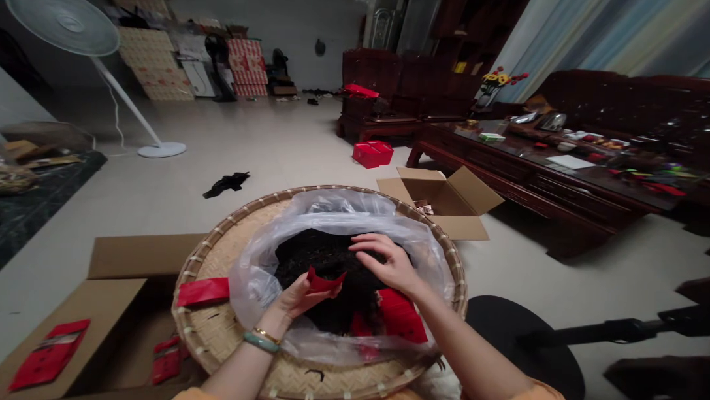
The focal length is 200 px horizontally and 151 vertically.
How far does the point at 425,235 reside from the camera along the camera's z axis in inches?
20.67

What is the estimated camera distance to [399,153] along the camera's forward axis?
2125 mm

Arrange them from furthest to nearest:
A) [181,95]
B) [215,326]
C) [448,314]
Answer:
[181,95], [215,326], [448,314]

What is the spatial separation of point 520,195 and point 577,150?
600 millimetres

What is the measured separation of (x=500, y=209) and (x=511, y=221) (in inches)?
4.85

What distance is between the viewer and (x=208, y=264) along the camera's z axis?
54.7 cm

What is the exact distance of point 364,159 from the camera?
5.999ft

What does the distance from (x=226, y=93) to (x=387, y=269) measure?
5315 mm

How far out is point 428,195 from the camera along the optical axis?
56.61 inches

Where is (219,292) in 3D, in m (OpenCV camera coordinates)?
(-0.305, 0.272, 0.464)

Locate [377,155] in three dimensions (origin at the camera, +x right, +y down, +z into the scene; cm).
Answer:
(20.6, -53.4, 180.6)

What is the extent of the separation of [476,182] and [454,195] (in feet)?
0.503

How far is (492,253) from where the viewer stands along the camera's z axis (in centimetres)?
124.5

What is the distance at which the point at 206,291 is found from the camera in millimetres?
454

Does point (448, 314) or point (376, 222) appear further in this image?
point (376, 222)

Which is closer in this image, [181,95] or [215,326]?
[215,326]

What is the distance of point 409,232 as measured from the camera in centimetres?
55.1

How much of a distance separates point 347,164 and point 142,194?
167.4cm

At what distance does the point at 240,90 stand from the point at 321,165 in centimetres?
420.9

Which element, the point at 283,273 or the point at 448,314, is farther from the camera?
the point at 283,273

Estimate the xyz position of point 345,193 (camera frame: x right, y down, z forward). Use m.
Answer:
(-0.032, -0.031, 0.666)

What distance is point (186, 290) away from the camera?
440mm

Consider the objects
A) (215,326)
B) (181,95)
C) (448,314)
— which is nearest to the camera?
(448,314)
